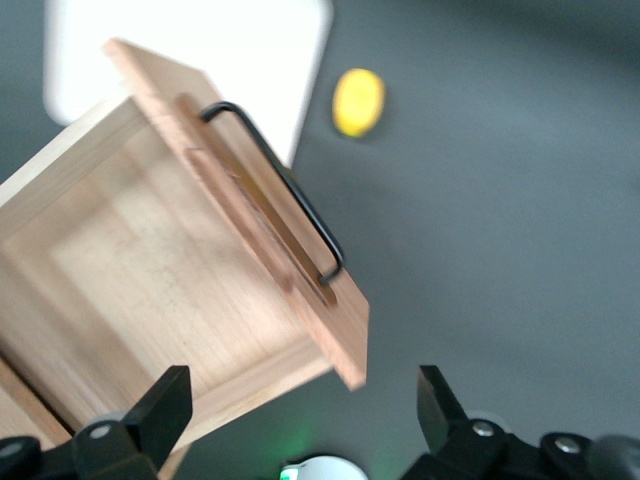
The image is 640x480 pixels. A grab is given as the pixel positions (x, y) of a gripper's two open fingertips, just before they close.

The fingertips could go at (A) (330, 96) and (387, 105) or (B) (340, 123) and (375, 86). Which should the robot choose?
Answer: A

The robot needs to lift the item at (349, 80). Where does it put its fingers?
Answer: [[331, 99], [385, 109]]

